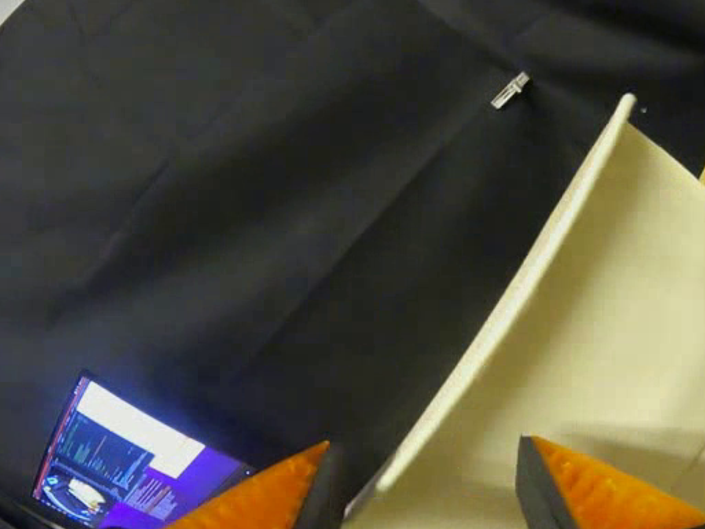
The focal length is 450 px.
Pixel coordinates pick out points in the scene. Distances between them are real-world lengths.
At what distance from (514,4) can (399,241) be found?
0.61 m

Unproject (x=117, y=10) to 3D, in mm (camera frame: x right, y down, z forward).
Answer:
(-570, -644, 760)

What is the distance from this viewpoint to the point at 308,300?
2.886ft

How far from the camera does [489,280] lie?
914 mm

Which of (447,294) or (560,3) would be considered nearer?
(560,3)

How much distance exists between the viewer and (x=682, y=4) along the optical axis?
447 millimetres

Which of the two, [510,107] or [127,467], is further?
[510,107]

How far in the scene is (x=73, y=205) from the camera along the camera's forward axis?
78.7 centimetres

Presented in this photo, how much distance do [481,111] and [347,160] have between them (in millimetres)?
312

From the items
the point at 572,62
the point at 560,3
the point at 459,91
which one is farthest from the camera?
the point at 459,91

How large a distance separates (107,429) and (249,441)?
321 mm

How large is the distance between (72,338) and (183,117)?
0.56 meters

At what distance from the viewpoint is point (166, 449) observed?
0.69 metres

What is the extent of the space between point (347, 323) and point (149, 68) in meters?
0.74

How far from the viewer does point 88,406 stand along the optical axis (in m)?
0.66

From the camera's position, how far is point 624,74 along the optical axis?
0.68m

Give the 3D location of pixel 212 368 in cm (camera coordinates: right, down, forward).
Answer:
(-28.9, 23.8, 86.2)

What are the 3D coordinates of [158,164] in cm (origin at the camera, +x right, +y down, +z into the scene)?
(-38.6, -22.0, 81.0)

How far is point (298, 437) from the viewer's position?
90.0cm

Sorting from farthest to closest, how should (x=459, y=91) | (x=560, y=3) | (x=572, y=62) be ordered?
(x=459, y=91), (x=572, y=62), (x=560, y=3)

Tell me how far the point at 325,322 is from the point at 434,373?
267 millimetres

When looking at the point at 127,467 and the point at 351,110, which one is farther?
the point at 351,110

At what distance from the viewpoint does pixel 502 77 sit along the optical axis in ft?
2.85
